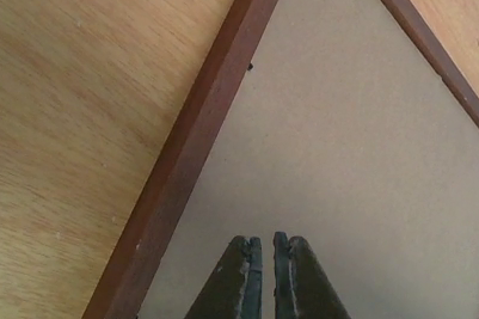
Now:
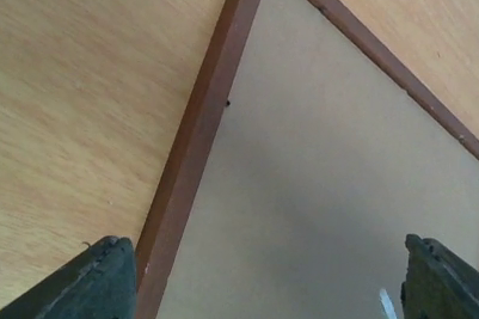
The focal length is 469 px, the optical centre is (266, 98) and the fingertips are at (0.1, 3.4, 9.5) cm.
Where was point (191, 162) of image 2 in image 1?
[202, 129]
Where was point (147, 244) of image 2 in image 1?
[142, 216]
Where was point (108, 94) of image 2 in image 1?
[113, 39]
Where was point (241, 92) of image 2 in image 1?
[267, 56]
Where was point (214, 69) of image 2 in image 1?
[239, 26]
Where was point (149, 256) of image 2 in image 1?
[144, 229]
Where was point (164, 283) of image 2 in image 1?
[156, 263]
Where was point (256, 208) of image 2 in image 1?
[267, 187]
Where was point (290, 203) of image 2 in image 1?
[304, 185]
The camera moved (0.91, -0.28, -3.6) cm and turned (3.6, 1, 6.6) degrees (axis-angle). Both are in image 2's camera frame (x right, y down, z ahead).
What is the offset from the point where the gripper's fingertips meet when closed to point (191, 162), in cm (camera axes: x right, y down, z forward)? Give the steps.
Match in image 1: (202, 129)
Lens distortion: small
Corrected for the turn = (202, 129) rotated by (-3.6, -1, -6.6) degrees = (199, 167)
Disparity in x = 199 − 191 = 8 px, too small to triangulate
Estimated depth ≈ 25.3 cm
Right of the camera = (x − centre x) × depth ÷ focal length = (191 − 266) × 25.3 ÷ 469 = -4.0 cm
Down from the camera = (y − centre y) × depth ÷ focal length = (162 − 98) × 25.3 ÷ 469 = 3.5 cm
Offset = (right, down, depth) − fingertips = (-4.0, 3.5, 25.3) − (0.1, 3.4, 9.5) = (-4.1, 0.1, 15.8) cm
If I closed now, would that point be between the fingertips? no
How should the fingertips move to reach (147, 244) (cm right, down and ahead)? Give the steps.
Match in image 1: (142, 216)
Lens distortion: small
Corrected for the turn = (142, 216) rotated by (-3.6, -1, -6.6) degrees = (147, 263)
Disparity in y = 263 − 244 = 19 px
Pixels from centre = 263 − 98 = 165 px
Depth = (focal length × move down − pixels from centre × move ahead) ÷ disparity = (469 × (-0.28) − 165 × (-3.6)) ÷ 19 = (-131.32 − (-594)) ÷ 19 = 462.68 ÷ 19 = 24.4 cm
Right of the camera = (x − centre x) × depth ÷ focal length = (147 − 266) × 24.4 ÷ 469 = -6.2 cm
Down from the camera = (y − centre y) × depth ÷ focal length = (244 − 98) × 24.4 ÷ 469 = 7.6 cm
Offset = (right, down, depth) − fingertips = (-6.2, 7.6, 24.4) − (0.1, 3.4, 9.5) = (-6.3, 4.2, 14.9) cm
If I closed now, would that point be between the fingertips? no
